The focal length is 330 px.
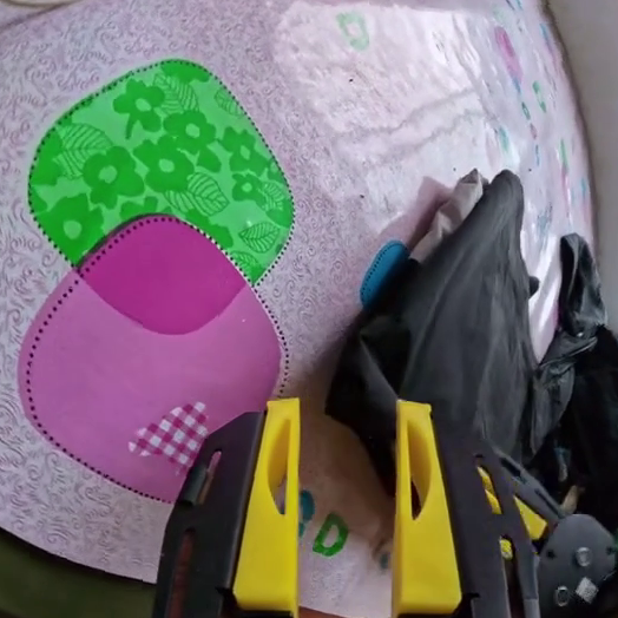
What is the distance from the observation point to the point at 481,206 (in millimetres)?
291

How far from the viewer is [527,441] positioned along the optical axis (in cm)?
55.2

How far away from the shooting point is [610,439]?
2.112ft

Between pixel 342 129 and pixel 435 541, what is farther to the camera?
pixel 342 129

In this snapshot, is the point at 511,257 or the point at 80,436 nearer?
the point at 80,436

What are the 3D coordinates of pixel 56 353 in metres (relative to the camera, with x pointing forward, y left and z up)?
(0.117, 0.107, -0.011)

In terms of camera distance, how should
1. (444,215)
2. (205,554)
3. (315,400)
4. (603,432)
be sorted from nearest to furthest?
1. (205,554)
2. (315,400)
3. (444,215)
4. (603,432)

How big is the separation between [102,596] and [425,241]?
339 millimetres

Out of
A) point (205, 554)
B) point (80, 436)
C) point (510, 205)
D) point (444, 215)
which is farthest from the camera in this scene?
point (510, 205)

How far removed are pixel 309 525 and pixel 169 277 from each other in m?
0.204

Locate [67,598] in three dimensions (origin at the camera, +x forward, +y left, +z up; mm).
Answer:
(101, 138, -138)

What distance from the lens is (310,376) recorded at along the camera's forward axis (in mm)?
214

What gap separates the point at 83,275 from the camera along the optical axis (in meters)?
0.127

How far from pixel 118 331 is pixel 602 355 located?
3.638 feet

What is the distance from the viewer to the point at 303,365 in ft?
0.690

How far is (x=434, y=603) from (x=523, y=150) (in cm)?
69.5

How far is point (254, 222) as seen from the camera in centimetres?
18.4

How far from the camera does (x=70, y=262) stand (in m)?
0.123

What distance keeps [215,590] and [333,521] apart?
0.733 feet

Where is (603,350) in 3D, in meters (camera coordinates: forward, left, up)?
(0.730, -0.856, -0.056)

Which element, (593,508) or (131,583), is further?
(593,508)

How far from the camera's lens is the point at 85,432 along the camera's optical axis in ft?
0.403

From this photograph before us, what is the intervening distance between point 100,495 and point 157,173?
0.504ft
